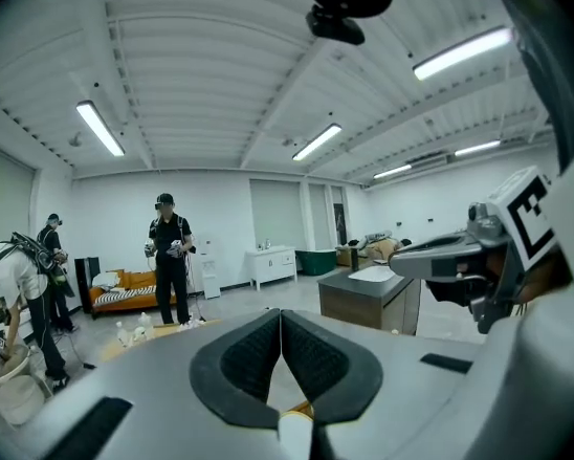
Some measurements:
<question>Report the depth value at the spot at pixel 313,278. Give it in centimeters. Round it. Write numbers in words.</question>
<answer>three hundred fifty-eight centimetres</answer>
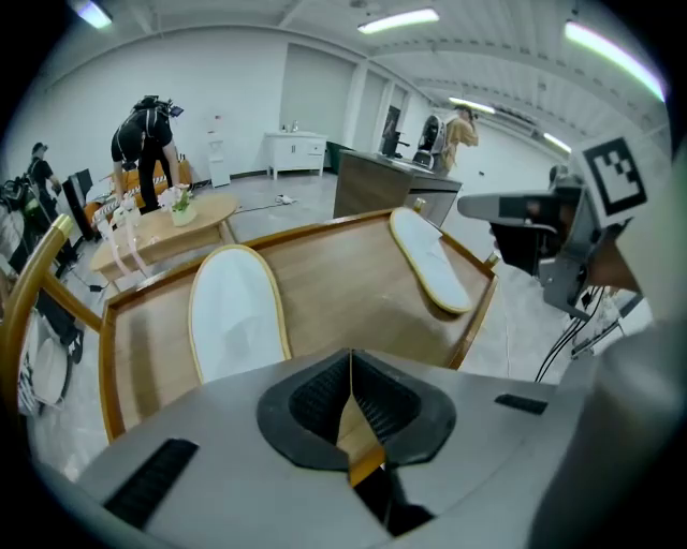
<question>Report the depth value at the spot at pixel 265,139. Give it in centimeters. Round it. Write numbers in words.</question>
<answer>two hundred eighteen centimetres</answer>
